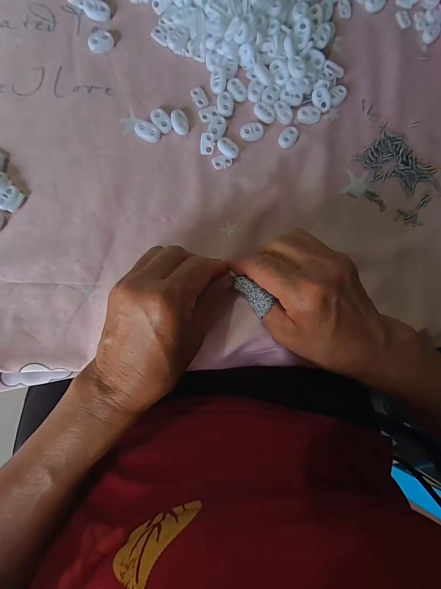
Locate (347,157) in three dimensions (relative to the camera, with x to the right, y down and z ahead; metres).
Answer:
(0.126, -0.136, 0.283)

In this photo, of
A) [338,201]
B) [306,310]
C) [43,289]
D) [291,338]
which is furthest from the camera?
[338,201]

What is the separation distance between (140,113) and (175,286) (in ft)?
0.600

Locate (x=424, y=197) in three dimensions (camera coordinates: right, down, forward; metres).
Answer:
(0.207, -0.098, 0.287)

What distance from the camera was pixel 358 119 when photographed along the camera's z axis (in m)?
0.285

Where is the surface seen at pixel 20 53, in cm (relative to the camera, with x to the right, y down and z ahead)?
(-17.4, -21.0, 24.8)

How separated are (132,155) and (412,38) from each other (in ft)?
1.038

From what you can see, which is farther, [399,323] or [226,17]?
[226,17]

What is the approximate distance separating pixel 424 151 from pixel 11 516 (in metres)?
0.464

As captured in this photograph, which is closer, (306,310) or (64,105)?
(306,310)

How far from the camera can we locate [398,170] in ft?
0.934

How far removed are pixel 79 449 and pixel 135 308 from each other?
10.4 centimetres

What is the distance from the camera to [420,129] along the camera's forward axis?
0.294 meters

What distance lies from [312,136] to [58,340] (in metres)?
0.299

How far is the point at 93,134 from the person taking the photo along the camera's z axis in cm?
25.2

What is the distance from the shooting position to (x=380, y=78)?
0.947 feet

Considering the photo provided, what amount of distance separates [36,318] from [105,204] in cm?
11.2

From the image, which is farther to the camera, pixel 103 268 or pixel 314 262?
pixel 103 268

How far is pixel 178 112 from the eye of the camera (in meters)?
0.257

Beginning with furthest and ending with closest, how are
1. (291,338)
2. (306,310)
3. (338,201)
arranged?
(338,201) → (291,338) → (306,310)

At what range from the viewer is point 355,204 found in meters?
0.281

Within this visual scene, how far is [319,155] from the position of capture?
0.908 ft

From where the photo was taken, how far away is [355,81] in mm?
285
